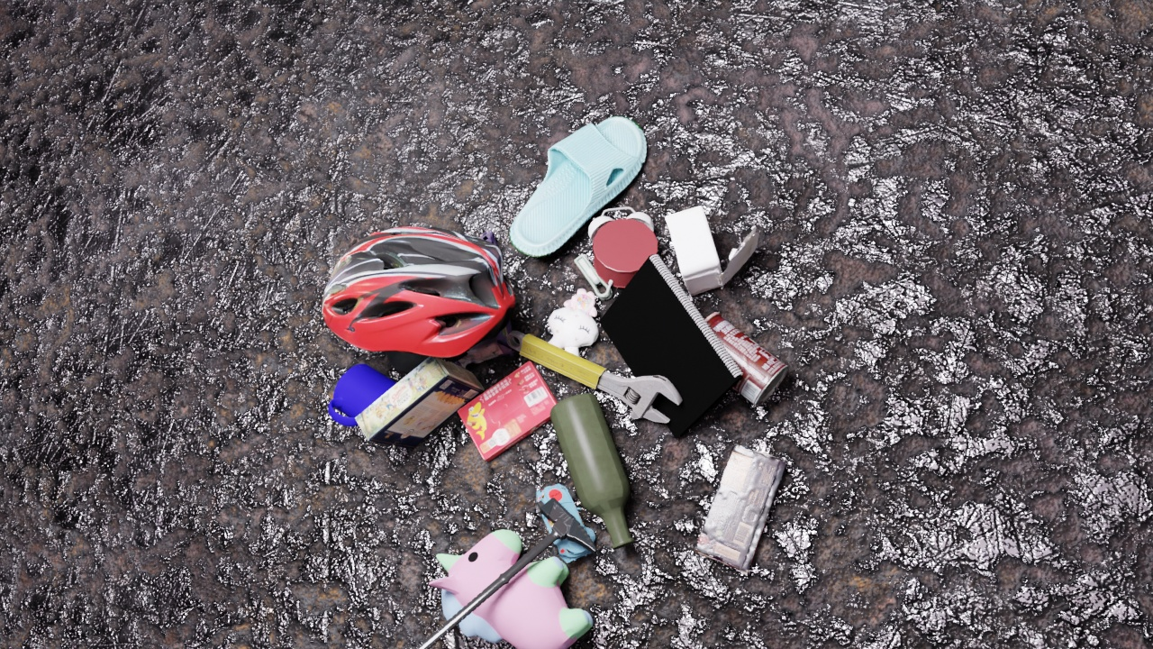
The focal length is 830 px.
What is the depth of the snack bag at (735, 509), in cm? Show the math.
Edges: (761, 453), (720, 561)
Physical span ≈ 15.1 cm
Span in the image = √((761 − 720)² + (561 − 453)²) = 116 px
Distance = focal length × physical span / span in the image = 830 × 15.1 / 116 = 108.0 cm
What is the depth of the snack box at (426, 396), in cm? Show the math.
Edges: (366, 440), (457, 364)
Physical span ≈ 16.8 cm
Span in the image = √((457 − 366)² + (440 − 364)²) = 119 px
Distance = focal length × physical span / span in the image = 830 × 16.8 / 119 = 117.2 cm
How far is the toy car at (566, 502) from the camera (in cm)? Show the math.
Edges: (550, 486), (582, 557)
Physical span ≈ 10.6 cm
Span in the image = √((582 − 550)² + (557 − 486)²) = 78 px
Distance = focal length × physical span / span in the image = 830 × 10.6 / 78 = 112.8 cm
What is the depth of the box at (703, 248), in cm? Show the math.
Edges: (675, 257), (758, 232)
Physical span ≈ 11.9 cm
Span in the image = √((758 − 675)² + (257 − 232)²) = 87 px
Distance = focal length × physical span / span in the image = 830 × 11.9 / 87 = 113.5 cm
